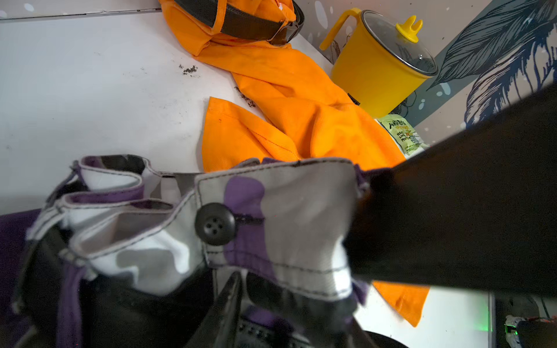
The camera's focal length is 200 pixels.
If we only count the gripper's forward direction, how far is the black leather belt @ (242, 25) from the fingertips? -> 292 mm
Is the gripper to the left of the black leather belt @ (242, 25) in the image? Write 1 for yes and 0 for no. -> 0
